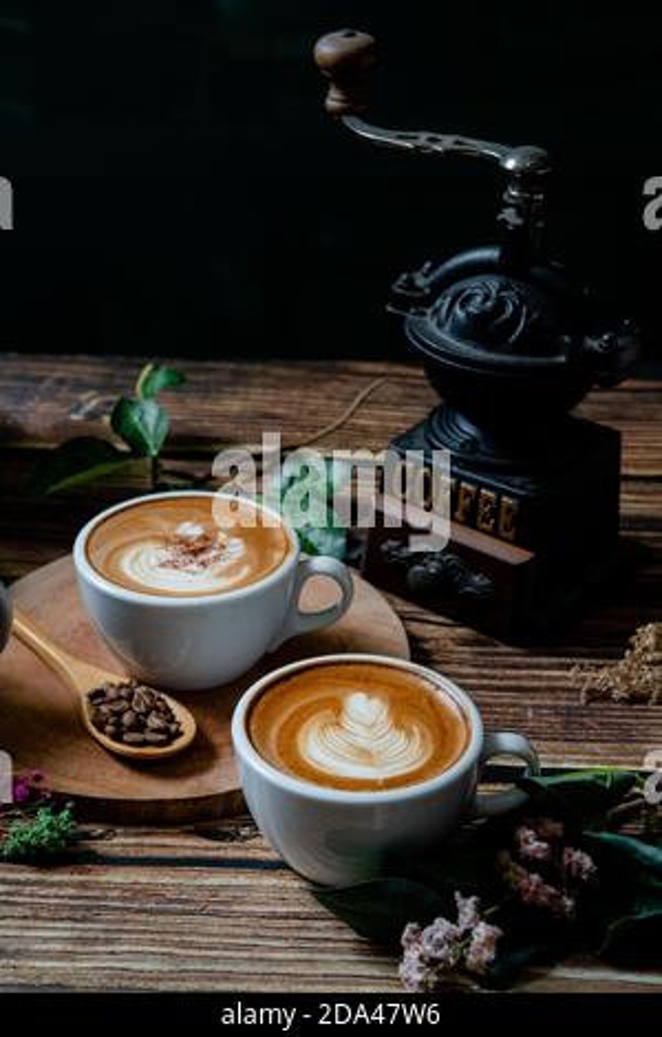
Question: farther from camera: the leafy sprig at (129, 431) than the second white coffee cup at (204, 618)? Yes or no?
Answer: Yes.

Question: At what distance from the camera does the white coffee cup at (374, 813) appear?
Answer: 0.972 m or so.

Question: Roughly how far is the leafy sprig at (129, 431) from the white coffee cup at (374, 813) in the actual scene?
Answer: ~0.355 m

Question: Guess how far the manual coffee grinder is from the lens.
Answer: That's 1.135 m.

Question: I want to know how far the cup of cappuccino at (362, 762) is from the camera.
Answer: 0.999 m.

